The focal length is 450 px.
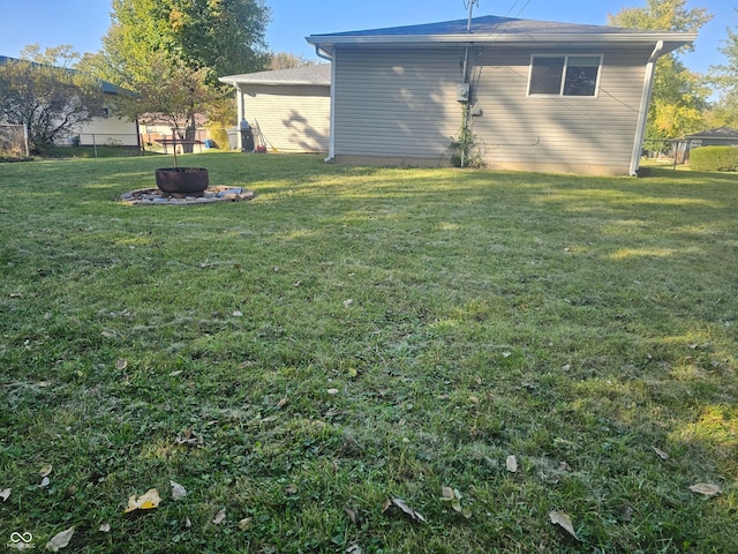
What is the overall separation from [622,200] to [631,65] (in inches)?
194

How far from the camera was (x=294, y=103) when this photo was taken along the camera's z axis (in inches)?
663

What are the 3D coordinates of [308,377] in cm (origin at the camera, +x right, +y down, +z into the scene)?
(-29, 48, 214)

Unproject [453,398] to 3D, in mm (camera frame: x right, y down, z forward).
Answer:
(378, 543, 2006)

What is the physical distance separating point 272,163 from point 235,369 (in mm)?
10189

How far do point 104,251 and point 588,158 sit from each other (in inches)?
426

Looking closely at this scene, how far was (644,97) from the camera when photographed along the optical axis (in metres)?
10.3

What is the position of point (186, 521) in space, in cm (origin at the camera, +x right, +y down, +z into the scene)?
(-55, 74, 135)

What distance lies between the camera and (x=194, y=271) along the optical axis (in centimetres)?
351

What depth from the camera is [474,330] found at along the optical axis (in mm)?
2672

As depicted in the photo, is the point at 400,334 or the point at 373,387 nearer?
the point at 373,387

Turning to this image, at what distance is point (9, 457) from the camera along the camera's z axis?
156 cm

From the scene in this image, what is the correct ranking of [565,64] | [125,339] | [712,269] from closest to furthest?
1. [125,339]
2. [712,269]
3. [565,64]

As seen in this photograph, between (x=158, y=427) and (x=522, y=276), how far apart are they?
2874 mm

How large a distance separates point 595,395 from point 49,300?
319 cm

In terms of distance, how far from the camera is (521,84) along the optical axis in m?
10.8

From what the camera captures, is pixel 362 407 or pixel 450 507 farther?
pixel 362 407

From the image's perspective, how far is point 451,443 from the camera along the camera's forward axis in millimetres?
1728

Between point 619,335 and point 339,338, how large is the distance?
1664mm

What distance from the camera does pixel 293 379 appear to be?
6.95 feet

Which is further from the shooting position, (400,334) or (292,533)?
(400,334)

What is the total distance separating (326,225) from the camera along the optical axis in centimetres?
516

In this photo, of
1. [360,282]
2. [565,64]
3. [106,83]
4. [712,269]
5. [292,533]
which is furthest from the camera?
[106,83]
